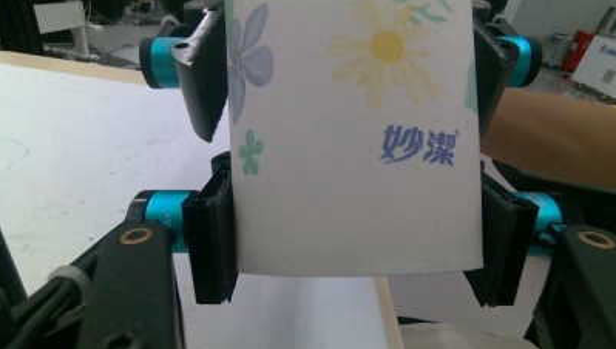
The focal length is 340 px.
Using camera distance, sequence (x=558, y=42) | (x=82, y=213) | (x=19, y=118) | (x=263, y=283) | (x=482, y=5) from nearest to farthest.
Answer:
(x=482, y=5)
(x=263, y=283)
(x=82, y=213)
(x=19, y=118)
(x=558, y=42)

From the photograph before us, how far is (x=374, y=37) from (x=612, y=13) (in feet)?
18.948

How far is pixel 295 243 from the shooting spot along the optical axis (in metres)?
0.068

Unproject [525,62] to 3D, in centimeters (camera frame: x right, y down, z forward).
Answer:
(6.6, -3.4, 9.9)

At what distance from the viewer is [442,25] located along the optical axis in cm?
6.8

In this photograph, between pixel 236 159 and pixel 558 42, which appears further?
pixel 558 42

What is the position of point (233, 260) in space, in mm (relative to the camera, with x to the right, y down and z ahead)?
(-17, 20, 77)

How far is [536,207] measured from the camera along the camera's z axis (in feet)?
0.228

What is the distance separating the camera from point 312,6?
0.218 feet

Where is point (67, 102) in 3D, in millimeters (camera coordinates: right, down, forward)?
(-289, -86, 404)

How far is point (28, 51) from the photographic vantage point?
107.7cm

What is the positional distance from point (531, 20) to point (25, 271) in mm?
5598

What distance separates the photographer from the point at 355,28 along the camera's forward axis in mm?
66

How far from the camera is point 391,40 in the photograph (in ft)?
0.218

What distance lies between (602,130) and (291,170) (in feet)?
1.109

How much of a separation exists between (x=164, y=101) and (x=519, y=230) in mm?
469

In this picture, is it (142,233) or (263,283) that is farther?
(263,283)

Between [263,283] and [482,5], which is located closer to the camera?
[482,5]

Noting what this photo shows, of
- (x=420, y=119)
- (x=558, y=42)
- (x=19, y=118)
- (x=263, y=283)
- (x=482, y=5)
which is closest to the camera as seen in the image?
(x=420, y=119)

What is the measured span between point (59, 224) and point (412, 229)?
0.262 meters

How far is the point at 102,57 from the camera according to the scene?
203.7 cm

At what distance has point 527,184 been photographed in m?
0.339

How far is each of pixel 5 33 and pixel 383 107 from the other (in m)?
1.439
